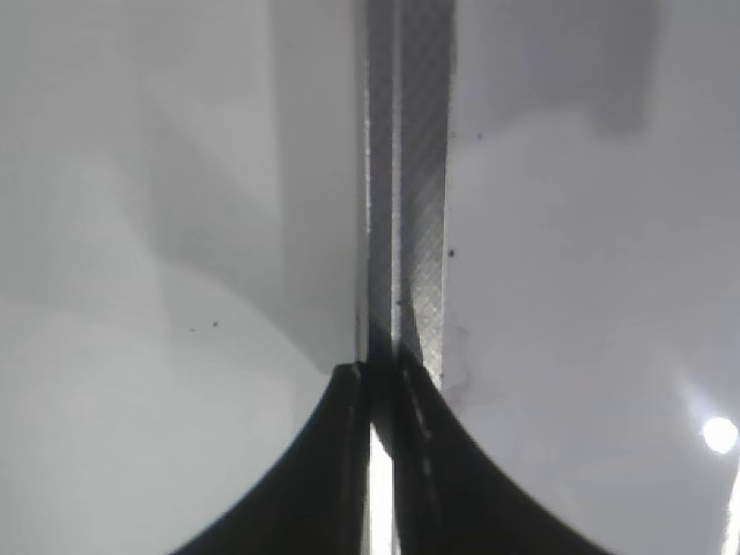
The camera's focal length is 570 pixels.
the spot at pixel (150, 286) behind the spot at pixel (316, 413) (depth) = 2.9 cm
larger camera distance the spot at pixel (322, 135) or the spot at pixel (601, 342) = the spot at pixel (601, 342)
deeper of the frame rail at (407, 174) and the spot at pixel (674, 522) = the spot at pixel (674, 522)
camera depth of the spot at pixel (45, 54) = 10.8 cm
the frame rail at (407, 174) to the spot at pixel (45, 54) straight line = 7.2 cm
Euclidean distance the spot at pixel (674, 522) to the spot at pixel (316, 413) = 12.4 cm
